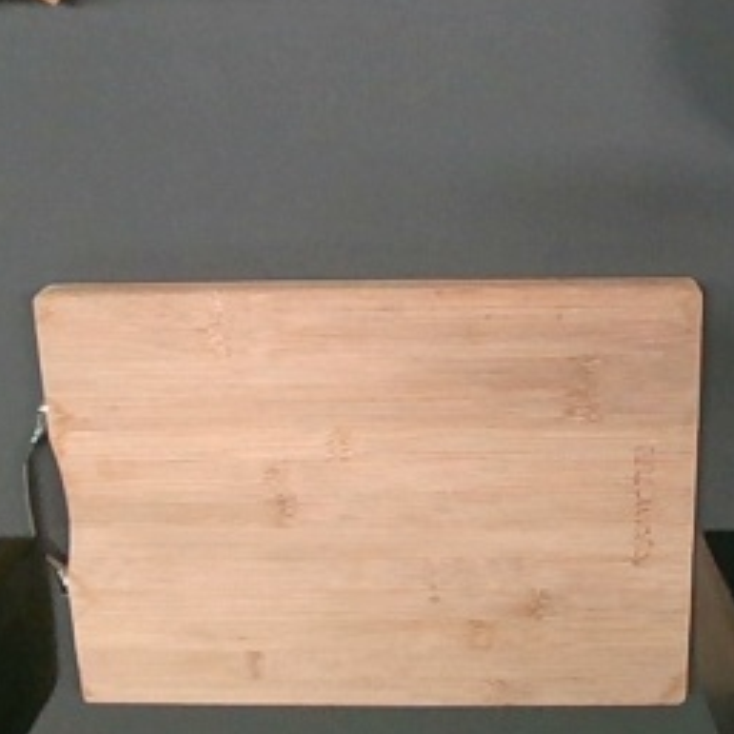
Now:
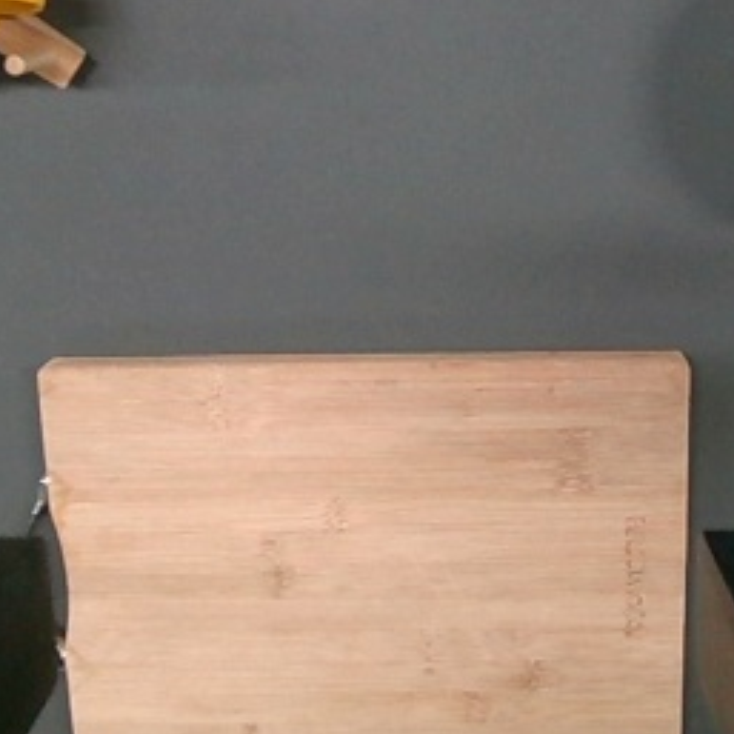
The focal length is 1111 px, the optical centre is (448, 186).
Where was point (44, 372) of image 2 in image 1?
[40, 298]
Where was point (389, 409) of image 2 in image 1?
[394, 337]
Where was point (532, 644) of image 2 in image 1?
[539, 572]
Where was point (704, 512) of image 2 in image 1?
[714, 442]
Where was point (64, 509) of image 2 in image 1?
[63, 437]
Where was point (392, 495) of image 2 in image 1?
[397, 424]
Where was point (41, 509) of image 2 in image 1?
[40, 438]
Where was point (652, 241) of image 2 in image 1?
[665, 165]
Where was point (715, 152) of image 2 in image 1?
[732, 73]
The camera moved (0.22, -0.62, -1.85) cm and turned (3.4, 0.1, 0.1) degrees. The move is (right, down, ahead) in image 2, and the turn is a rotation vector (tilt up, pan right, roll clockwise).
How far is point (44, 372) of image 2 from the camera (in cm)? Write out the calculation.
Match in image 1: (40, 298)
Lens distortion: small
With the camera's turn undone = (40, 298) rotated by (-3.4, -0.1, -0.1) degrees = (35, 366)
Shift in x = 35 - 44 = -9 px, too small to triangulate
Depth by eye ~ 56.4 cm
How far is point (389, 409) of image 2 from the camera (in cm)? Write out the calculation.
Match in image 1: (394, 337)
Lens distortion: small
With the camera's turn undone = (394, 337) rotated by (-3.4, -0.1, -0.1) degrees = (392, 405)
Shift in y = 405 - 409 = -4 px, too small to triangulate
Depth by eye ~ 56.2 cm
